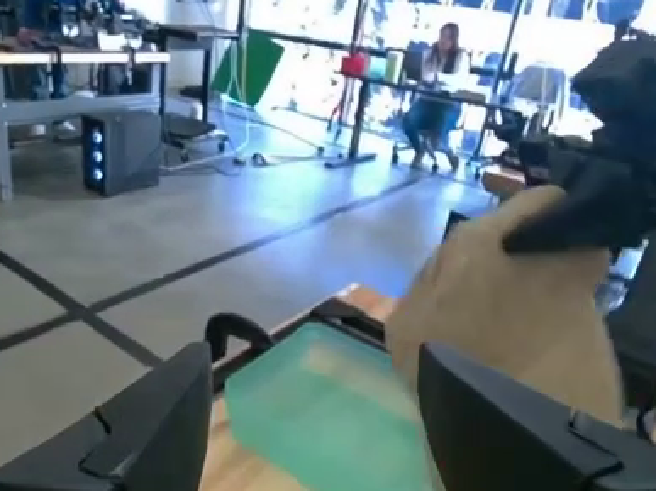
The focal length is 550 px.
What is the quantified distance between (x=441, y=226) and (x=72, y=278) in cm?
235.7

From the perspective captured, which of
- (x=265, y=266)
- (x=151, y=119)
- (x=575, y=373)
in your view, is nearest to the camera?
(x=575, y=373)

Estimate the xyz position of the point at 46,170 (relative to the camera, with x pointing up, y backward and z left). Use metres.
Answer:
(0.511, -3.543, 1.896)

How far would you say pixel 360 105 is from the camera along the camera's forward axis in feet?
15.315

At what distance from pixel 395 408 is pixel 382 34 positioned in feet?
13.853

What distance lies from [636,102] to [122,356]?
1896 mm

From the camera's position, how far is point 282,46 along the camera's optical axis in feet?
15.304

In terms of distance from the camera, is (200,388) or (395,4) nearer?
(200,388)

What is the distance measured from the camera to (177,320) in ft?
7.198

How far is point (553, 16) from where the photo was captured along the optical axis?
4.089 m

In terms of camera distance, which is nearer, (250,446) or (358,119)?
(250,446)

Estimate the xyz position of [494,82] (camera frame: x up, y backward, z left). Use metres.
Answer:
(1.213, -4.267, -1.221)

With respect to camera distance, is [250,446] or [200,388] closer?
[200,388]

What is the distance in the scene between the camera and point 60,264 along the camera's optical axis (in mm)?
2457

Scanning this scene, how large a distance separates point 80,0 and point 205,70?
1.088m

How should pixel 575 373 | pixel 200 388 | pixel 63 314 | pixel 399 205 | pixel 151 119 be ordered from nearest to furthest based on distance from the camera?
1. pixel 200 388
2. pixel 575 373
3. pixel 63 314
4. pixel 151 119
5. pixel 399 205

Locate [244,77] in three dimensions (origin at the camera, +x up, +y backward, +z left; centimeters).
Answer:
(142.2, -464.8, 71.0)

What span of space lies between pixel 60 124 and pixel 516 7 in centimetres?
333.4

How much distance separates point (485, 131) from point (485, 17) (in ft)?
2.672

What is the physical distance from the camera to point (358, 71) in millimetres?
4318

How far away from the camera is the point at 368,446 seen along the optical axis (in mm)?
603

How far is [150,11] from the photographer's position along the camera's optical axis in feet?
13.111

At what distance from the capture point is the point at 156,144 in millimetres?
3520
